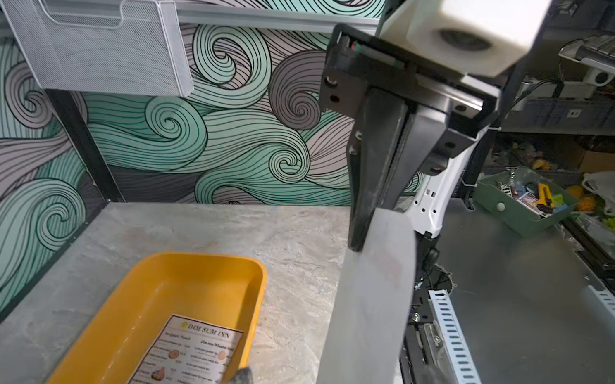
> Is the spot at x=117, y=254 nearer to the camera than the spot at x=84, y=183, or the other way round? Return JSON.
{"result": "spot at x=117, y=254"}
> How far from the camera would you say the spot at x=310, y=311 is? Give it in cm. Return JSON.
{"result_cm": 51.9}
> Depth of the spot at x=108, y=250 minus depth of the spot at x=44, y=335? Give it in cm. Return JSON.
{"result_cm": 15.6}
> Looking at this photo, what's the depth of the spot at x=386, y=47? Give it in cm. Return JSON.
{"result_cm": 15.8}
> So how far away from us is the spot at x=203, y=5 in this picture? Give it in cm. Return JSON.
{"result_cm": 60.1}
